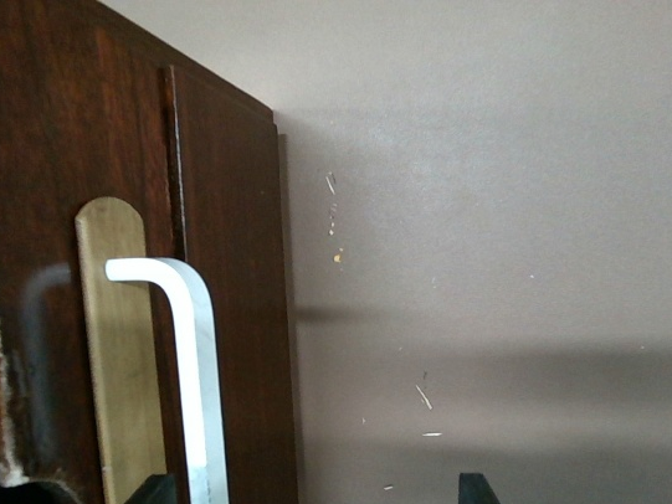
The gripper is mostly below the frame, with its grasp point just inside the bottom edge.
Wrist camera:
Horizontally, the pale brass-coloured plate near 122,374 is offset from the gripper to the left.
